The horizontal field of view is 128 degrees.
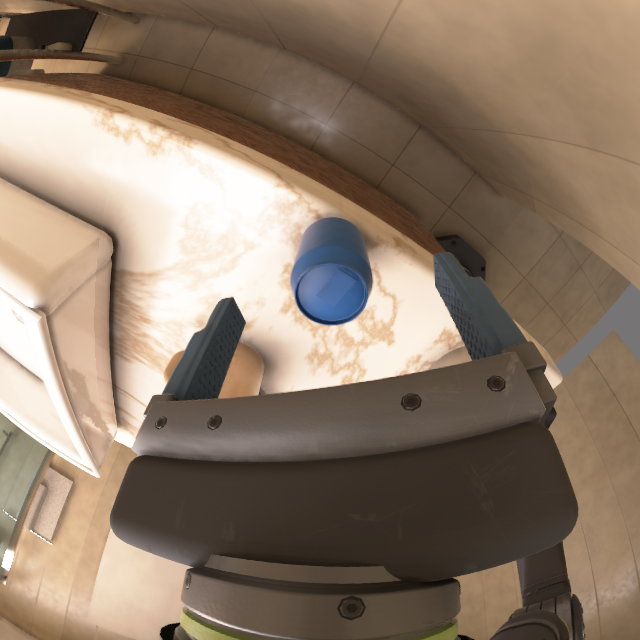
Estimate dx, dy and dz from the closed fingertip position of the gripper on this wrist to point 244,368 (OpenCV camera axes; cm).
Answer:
(-8.8, 6.9, 14.6)

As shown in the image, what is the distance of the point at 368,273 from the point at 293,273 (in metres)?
0.048

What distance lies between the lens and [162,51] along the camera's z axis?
663mm

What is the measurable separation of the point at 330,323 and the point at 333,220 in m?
0.084

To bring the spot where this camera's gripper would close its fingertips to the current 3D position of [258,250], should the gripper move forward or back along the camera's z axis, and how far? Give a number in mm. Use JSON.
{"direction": "forward", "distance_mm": 104}

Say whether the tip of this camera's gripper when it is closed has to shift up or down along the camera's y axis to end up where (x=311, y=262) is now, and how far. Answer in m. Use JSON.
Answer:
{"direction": "up", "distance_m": 0.019}

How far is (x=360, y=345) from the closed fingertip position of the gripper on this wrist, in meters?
0.179

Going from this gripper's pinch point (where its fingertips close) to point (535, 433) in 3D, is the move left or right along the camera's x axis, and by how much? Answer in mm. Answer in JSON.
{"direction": "right", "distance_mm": 36}

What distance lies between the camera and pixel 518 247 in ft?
3.691

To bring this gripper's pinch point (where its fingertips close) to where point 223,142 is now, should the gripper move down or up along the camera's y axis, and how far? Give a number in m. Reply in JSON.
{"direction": "up", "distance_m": 0.154}

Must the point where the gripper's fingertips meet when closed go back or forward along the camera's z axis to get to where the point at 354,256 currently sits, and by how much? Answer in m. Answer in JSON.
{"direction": "forward", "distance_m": 0.020}

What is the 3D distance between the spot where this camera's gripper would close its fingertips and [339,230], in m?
0.065

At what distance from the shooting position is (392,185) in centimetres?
102.6

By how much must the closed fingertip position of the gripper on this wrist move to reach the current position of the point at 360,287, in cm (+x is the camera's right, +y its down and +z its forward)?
(1.9, -0.4, 2.3)

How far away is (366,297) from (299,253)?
2.14 inches

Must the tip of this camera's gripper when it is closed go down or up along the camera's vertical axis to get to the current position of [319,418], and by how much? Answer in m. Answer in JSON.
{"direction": "down", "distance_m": 0.039}

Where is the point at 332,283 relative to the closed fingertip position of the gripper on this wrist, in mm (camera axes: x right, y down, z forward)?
(1, -6, 21)

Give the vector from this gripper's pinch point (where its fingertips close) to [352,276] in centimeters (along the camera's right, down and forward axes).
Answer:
(1.3, -1.0, 1.9)

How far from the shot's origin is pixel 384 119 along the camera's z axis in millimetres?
868

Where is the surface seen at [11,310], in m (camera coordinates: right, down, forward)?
(-0.572, -0.018, 0.310)
